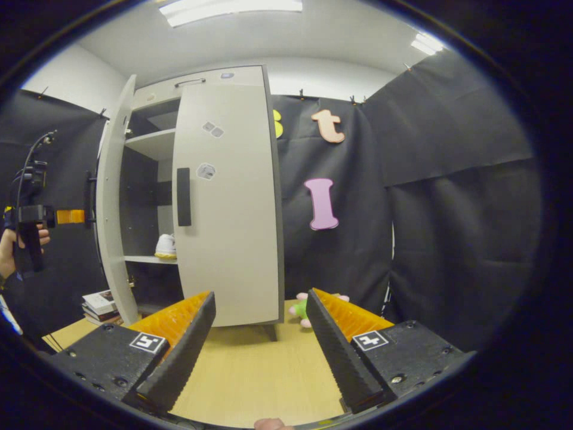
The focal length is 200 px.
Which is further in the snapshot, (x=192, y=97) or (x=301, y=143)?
(x=301, y=143)

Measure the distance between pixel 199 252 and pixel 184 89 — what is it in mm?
575

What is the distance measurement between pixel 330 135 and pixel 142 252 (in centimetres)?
119.4

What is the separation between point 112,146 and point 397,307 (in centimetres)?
171.7

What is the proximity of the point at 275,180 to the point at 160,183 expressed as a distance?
562 mm

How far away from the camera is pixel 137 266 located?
482mm

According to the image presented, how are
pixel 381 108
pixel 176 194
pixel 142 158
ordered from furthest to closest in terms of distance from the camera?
1. pixel 381 108
2. pixel 142 158
3. pixel 176 194

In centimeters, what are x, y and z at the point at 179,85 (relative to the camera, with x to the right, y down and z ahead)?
(-34.3, -52.8, 43.7)

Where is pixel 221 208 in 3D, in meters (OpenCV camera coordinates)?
(-0.156, -0.019, 0.439)

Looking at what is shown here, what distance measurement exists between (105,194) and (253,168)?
0.441 m

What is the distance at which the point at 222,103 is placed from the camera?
1.443 ft

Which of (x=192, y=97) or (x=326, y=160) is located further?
(x=326, y=160)

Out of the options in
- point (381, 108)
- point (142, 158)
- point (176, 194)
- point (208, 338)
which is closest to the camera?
point (176, 194)

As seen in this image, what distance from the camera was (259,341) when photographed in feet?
1.575

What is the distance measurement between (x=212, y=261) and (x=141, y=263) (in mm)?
343

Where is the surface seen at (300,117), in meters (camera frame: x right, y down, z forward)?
(0.116, -0.706, 1.076)

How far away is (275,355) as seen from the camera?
0.412m

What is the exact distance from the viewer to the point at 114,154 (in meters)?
0.375

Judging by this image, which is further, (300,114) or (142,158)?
(300,114)

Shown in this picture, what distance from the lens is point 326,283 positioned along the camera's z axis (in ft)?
3.405

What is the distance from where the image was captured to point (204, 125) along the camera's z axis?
0.422 m

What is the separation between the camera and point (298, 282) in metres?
1.020

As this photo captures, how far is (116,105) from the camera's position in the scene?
1.044ft
